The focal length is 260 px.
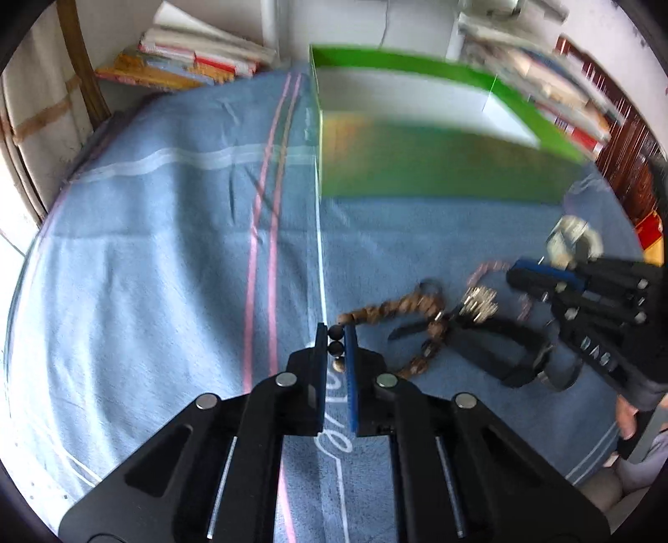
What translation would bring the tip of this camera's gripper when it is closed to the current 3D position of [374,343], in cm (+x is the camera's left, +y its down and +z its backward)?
(-2.4, 1.0, -1.0)

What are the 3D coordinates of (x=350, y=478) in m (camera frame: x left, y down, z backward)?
(-0.009, 0.112, -0.101)

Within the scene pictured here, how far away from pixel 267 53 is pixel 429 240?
37.8cm

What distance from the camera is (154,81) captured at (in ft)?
0.85

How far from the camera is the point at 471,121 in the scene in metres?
0.28

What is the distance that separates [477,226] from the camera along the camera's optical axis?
18.6 centimetres

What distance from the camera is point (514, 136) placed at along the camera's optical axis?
0.25 metres

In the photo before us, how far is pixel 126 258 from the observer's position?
0.519 ft

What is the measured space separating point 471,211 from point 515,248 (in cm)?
5.1

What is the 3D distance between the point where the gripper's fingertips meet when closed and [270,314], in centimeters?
4.1

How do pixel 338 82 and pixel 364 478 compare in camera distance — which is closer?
pixel 364 478

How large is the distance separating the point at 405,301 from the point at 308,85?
1.028 feet

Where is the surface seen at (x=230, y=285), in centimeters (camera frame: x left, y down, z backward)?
(6.5, 1.3, -15.3)

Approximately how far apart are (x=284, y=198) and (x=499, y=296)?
0.580 feet

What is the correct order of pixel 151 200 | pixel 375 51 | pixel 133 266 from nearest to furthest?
pixel 133 266
pixel 151 200
pixel 375 51

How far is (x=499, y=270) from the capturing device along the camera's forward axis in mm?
168

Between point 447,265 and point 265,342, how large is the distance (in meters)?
0.13

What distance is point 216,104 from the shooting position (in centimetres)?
27.0

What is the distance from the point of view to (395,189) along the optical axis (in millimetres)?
183

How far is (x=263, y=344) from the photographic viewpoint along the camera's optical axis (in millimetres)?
137

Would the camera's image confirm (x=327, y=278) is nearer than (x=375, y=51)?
Yes

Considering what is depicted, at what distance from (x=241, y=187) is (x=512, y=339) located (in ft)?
0.76

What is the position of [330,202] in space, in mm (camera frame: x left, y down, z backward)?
(3, -47, -188)

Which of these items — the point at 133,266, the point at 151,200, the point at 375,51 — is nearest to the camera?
the point at 133,266

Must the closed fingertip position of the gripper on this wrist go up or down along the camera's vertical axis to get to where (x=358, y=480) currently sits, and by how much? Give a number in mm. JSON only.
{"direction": "down", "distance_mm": 80}

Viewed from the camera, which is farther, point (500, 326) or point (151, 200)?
point (151, 200)

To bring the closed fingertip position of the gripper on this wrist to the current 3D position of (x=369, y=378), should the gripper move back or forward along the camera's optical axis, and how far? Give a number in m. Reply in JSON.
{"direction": "back", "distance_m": 0.050}
